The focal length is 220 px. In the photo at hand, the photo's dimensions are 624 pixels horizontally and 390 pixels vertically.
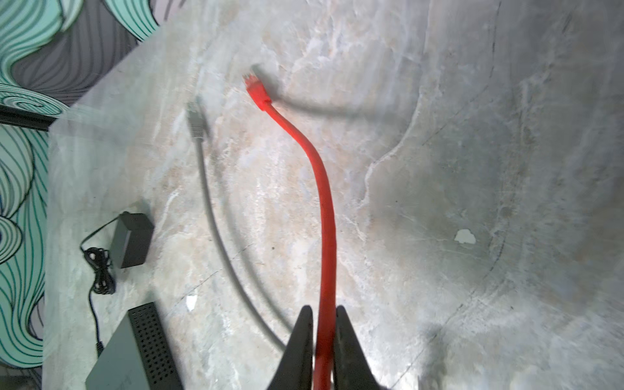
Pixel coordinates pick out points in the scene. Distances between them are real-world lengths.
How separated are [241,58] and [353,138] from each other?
0.14m

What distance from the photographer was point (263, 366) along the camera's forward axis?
0.17 meters

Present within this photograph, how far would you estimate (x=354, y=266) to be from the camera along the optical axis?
14.1 cm

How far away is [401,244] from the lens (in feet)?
0.42

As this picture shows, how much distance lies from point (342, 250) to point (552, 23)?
0.15 metres

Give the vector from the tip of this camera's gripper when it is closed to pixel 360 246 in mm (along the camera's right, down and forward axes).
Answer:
(26, -18, 45)

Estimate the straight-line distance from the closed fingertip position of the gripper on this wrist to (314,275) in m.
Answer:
0.06

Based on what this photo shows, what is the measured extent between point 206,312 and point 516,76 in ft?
0.92

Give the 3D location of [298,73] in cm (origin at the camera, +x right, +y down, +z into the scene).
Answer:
(-1.7, -8.5, 16.9)

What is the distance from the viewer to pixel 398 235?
0.13m

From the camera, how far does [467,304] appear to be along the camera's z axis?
0.363 feet

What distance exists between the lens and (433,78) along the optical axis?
12.3 centimetres

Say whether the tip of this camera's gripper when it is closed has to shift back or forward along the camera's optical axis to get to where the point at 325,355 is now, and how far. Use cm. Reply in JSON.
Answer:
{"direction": "back", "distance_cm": 2.8}

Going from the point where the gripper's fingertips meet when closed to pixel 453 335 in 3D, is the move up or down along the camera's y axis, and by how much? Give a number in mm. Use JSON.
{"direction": "down", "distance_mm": 19}

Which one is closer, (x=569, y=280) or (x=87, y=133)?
(x=569, y=280)

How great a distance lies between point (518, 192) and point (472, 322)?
6.4cm

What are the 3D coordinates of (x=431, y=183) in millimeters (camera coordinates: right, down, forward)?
(61, -4, 121)

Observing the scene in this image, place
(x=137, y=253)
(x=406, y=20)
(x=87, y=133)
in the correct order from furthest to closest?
(x=87, y=133), (x=137, y=253), (x=406, y=20)

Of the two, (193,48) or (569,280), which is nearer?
(569,280)

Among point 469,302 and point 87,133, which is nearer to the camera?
point 469,302

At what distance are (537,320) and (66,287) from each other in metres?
0.67

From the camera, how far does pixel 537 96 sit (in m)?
0.10

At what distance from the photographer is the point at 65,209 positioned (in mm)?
439

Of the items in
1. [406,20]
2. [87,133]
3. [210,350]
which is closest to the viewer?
[406,20]

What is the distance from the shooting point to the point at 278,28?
7.09 inches

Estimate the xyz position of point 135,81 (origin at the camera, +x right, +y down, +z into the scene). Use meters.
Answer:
(-0.260, -0.145, 0.307)

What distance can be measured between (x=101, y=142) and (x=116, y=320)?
260 millimetres
